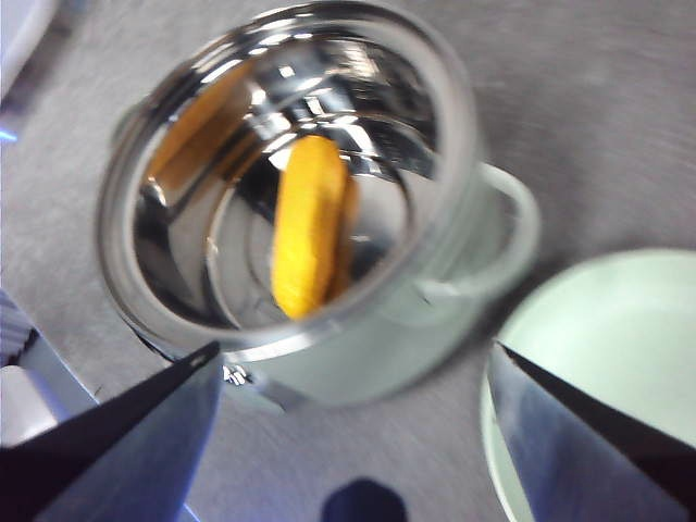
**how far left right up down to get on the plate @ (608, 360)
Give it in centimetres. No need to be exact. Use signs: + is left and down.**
[-15, +9]

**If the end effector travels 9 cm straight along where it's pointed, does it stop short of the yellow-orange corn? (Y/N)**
Y

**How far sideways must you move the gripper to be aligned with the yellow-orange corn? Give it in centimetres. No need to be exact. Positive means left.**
+3

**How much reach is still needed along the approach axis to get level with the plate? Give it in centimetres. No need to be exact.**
14

